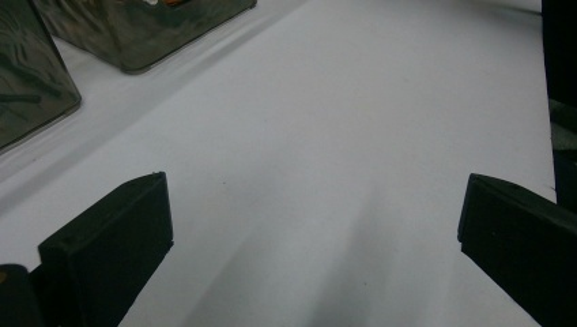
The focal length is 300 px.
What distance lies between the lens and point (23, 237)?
121 mm

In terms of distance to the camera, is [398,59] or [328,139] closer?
[328,139]

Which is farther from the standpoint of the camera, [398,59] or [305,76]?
[398,59]

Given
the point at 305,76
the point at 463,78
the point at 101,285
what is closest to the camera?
the point at 101,285

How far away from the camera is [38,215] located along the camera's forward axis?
127 mm

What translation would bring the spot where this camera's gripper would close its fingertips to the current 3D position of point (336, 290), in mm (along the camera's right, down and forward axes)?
(11, 46, 11)

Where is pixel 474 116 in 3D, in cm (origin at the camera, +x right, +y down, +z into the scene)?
(13.5, -3.4, 21.3)

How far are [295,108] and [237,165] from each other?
0.060 metres

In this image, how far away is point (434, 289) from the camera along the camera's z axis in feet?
0.429

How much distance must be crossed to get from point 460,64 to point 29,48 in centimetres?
29.9

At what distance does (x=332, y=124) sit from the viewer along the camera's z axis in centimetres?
18.8

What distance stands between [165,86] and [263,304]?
0.146 metres

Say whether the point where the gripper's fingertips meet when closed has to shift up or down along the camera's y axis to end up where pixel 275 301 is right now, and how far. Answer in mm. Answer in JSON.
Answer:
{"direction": "down", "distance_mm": 48}

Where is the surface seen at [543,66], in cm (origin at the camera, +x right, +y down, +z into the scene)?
(24.0, -9.2, 27.6)

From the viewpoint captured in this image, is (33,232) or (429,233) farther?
(429,233)

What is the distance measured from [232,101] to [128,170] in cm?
7.5

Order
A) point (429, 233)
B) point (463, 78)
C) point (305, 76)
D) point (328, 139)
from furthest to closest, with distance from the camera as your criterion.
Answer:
point (463, 78)
point (305, 76)
point (328, 139)
point (429, 233)

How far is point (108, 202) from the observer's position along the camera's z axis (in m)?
0.069

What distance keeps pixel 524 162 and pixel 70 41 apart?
31.5 cm

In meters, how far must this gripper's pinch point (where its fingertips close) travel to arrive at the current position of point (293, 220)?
0.036

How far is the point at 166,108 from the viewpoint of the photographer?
17.8 cm

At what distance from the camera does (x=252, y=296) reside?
0.119 meters

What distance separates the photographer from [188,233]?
13.2 cm

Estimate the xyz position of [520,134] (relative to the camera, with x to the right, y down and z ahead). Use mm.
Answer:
(164, -21, 207)

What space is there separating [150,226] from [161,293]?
5.5 centimetres

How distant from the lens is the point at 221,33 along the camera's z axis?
0.779 ft

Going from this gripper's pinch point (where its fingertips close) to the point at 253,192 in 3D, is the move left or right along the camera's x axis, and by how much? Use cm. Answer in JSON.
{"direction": "left", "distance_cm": 2.7}
